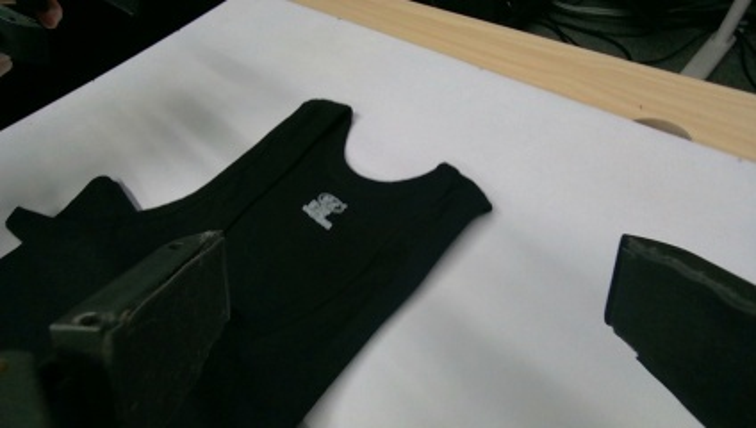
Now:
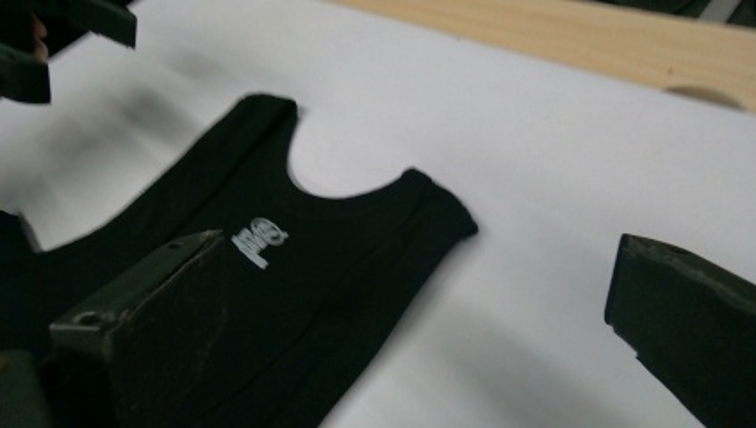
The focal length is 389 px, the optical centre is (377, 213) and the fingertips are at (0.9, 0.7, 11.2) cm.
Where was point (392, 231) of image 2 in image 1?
[429, 206]
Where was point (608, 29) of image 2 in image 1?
[598, 71]
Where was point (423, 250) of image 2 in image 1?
[451, 220]
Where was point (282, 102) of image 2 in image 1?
[340, 107]
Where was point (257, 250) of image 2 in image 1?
[324, 216]
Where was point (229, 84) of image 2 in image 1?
[292, 92]
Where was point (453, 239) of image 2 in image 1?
[474, 214]
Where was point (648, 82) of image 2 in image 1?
[623, 114]
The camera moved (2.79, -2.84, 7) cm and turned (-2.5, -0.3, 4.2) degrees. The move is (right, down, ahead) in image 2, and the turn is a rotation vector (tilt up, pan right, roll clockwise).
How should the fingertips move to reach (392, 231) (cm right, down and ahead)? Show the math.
Same point in image 1: (429, 206)
Lens distortion: small
With the camera's turn undone = (429, 206) rotated by (2.5, 0.3, -4.2) degrees = (430, 185)
Parallax in y = 185 - 231 = -46 px
Pixels from centre = 185 - 213 = -28 px
Depth = (focal length * move down - pixels from centre * move ahead) / parallax = (389 * (-2.84) - (-28) * 7) / (-46) = (-1104.76 - (-196)) / (-46) = -908.76 / (-46) = 19.8 cm
Right of the camera = (x - centre x) * depth / focal length = (392 - 377) * 19.8 / 389 = 0.8 cm
Down from the camera = (y - centre y) * depth / focal length = (231 - 213) * 19.8 / 389 = 0.9 cm
Offset = (right, down, depth) - fingertips = (0.8, 0.9, 19.8) - (0.9, 0.7, 11.2) = (-0.1, 0.2, 8.6) cm
Is that point where the fingertips would close? no
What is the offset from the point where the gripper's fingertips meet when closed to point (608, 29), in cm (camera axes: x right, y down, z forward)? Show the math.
Same point in image 1: (598, 71)
Lens distortion: small
With the camera's turn undone = (598, 71) rotated by (2.5, 0.3, -4.2) degrees = (593, 35)
Parallax in x = 593 - 608 = -15 px
Pixels from centre = 593 - 377 = 216 px
Depth = (focal length * move right - pixels from centre * move ahead) / parallax = (389 * 2.79 - 216 * 7) / (-15) = (1085.31 - 1512) / (-15) = -426.69 / (-15) = 28.4 cm
Right of the camera ~ 17.0 cm
Down from the camera ~ -13.6 cm
Offset = (right, down, depth) - fingertips = (17.0, -13.6, 28.4) - (0.9, 0.7, 11.2) = (16.1, -14.3, 17.2) cm
Is that point where the fingertips would close? no
